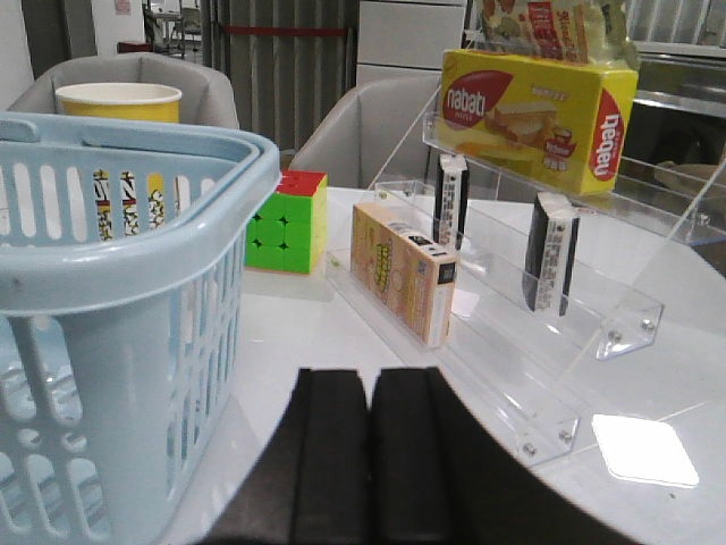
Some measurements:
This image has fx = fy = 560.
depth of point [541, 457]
37.7 cm
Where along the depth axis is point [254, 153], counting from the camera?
34.4 cm
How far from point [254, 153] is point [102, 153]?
11.8 cm
